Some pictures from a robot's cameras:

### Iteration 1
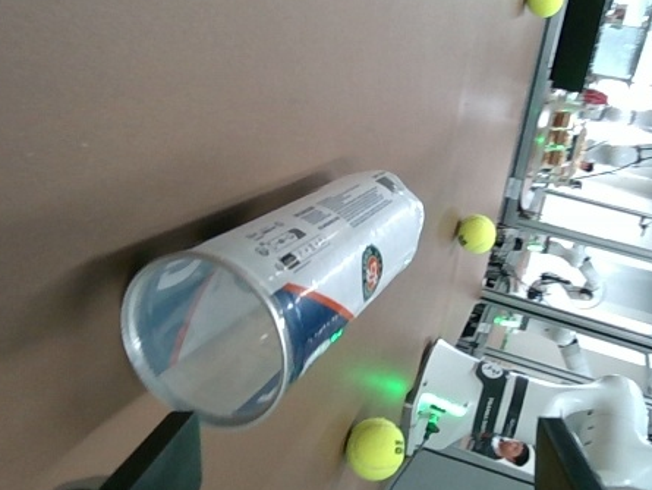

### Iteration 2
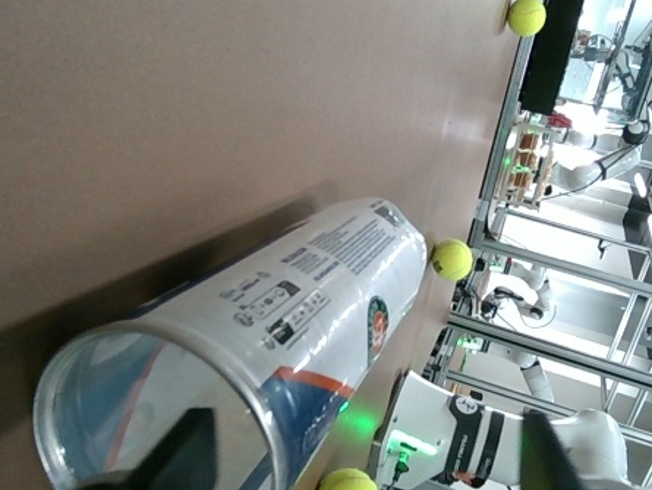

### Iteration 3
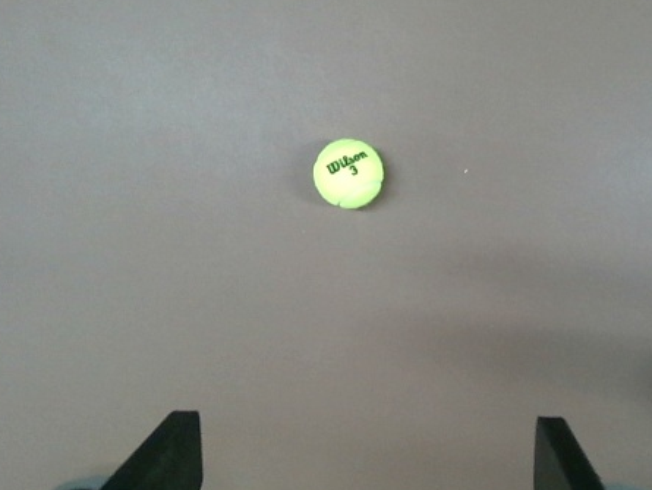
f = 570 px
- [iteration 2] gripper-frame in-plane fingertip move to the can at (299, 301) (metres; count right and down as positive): [-0.025, -0.037]
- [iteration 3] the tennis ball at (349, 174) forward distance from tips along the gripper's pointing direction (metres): 0.386
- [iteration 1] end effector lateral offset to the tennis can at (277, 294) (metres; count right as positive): -0.039
